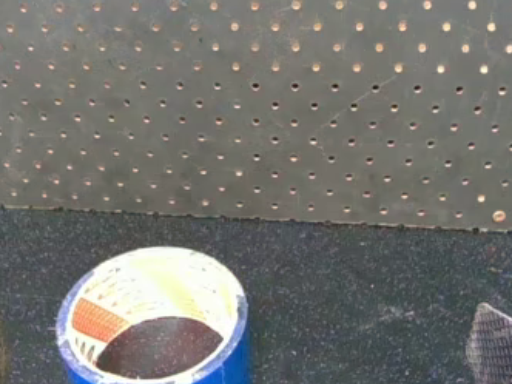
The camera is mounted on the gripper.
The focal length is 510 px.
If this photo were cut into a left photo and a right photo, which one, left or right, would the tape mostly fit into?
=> left
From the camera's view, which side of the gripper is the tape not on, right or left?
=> right
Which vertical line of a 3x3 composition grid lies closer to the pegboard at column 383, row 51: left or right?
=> right
